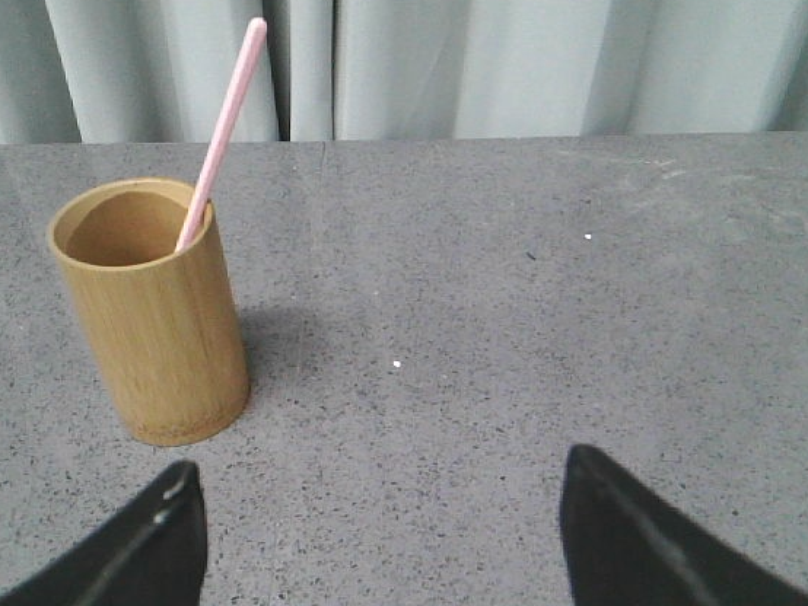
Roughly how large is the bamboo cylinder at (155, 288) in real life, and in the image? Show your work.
Real size ~ 14.7 cm
Opposite edges: (114, 183), (212, 432)
Size in the image = sqrt((212 - 114)**2 + (432 - 183)**2) = 268 px
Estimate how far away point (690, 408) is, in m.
0.428
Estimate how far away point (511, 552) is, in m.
0.358
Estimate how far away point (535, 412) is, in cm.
42.6
